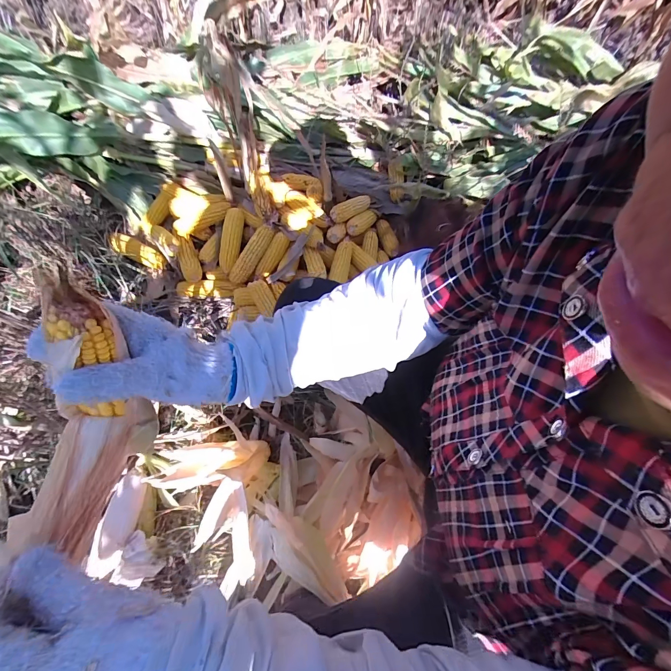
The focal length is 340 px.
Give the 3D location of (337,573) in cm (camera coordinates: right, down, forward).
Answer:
(0.4, 40.8, 58.1)

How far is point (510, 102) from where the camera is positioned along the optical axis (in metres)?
1.092

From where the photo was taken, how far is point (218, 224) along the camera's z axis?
99.0 centimetres

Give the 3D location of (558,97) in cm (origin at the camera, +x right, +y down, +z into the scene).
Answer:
(69.8, -74.5, 106.1)

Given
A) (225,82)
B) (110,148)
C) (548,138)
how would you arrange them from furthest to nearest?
(548,138), (110,148), (225,82)

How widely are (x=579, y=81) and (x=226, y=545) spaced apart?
5.774 ft

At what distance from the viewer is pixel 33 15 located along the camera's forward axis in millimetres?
1317

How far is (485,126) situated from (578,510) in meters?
1.255

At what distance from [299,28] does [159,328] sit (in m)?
1.920

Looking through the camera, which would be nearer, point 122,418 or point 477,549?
point 477,549

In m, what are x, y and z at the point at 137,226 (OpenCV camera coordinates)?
(-0.590, -0.327, 1.012)

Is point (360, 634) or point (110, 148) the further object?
point (110, 148)

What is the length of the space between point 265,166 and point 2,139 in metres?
0.653

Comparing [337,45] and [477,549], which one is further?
[337,45]

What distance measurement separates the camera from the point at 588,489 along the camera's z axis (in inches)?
7.79

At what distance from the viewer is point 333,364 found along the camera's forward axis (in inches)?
15.53

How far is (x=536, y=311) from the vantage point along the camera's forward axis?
265mm

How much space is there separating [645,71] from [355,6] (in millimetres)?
1085

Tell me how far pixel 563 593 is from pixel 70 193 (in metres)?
1.414

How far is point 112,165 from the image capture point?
1.014 m

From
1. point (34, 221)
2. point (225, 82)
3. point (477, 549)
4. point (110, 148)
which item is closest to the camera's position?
point (477, 549)

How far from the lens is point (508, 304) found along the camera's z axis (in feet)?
0.913

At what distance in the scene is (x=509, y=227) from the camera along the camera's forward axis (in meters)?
0.266
